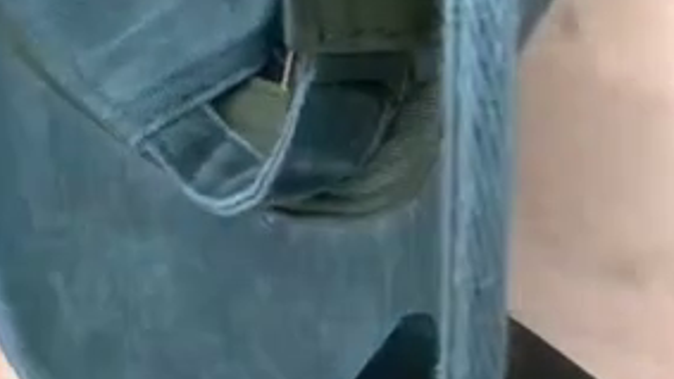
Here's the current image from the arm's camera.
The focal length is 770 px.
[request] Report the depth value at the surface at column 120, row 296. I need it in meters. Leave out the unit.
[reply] 0.171
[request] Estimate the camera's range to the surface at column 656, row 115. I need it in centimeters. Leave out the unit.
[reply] 18.6
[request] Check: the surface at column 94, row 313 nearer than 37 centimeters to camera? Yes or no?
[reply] yes
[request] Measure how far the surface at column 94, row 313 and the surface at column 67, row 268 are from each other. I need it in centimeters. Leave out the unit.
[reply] 1.2
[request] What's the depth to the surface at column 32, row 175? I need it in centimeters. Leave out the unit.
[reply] 17.1
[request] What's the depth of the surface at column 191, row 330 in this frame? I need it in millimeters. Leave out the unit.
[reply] 167
